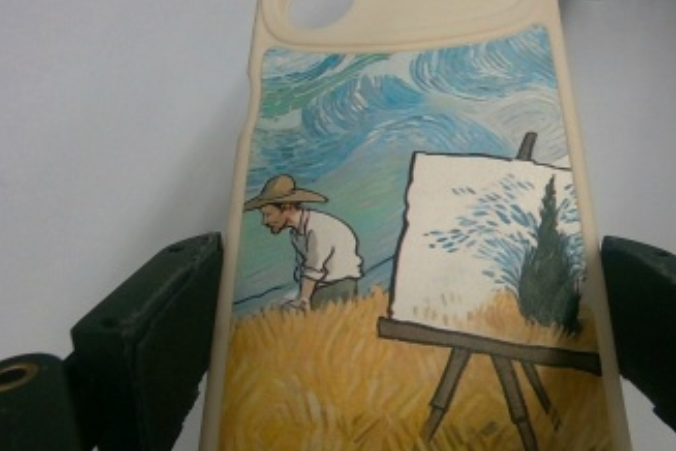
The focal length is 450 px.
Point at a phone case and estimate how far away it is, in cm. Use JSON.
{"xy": [414, 361], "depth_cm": 7.5}
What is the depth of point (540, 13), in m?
0.104
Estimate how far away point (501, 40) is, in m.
0.101
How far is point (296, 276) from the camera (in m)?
0.081
